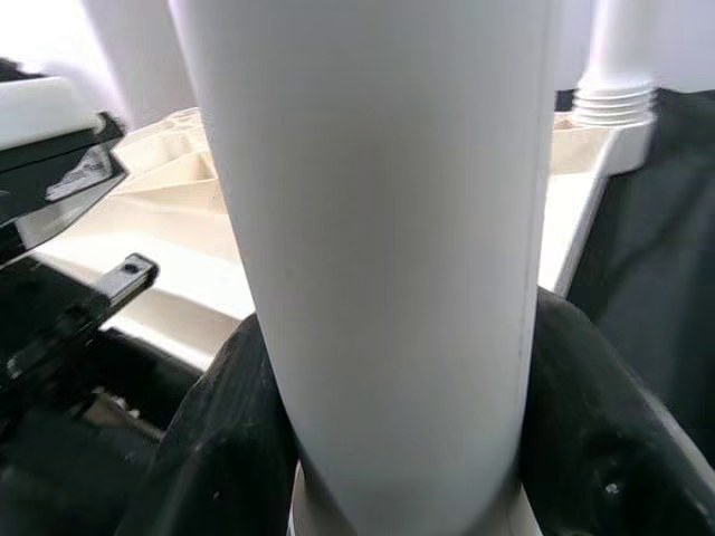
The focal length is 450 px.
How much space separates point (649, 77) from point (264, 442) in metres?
0.354

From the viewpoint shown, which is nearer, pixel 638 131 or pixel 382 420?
pixel 382 420

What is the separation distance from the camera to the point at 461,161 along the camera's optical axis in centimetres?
5.0

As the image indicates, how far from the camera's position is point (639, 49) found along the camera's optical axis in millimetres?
295

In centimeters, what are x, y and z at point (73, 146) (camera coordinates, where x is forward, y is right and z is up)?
(9.8, -6.3, 2.5)

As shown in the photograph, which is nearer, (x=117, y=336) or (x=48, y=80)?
(x=48, y=80)

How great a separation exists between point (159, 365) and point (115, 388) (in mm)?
14

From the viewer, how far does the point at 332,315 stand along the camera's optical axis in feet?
0.174

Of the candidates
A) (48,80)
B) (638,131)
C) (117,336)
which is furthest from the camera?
(638,131)

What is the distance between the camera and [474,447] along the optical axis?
5.8 centimetres

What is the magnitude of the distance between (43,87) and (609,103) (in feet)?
1.056

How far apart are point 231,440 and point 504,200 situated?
0.044 meters

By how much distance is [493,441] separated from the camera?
0.194ft

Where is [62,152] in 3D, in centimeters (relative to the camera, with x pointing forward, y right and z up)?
(9.5, -6.4, 2.3)

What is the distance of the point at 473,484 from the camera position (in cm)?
6.0

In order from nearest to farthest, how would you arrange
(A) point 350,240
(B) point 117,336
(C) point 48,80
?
1. (A) point 350,240
2. (C) point 48,80
3. (B) point 117,336

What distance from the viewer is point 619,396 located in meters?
0.055

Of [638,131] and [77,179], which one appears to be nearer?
[77,179]

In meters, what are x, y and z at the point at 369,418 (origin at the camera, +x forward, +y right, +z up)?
(0.056, 0.001, -0.020)

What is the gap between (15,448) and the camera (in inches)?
4.05

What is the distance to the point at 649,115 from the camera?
0.310 metres

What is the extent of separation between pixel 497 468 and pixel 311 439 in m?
0.026
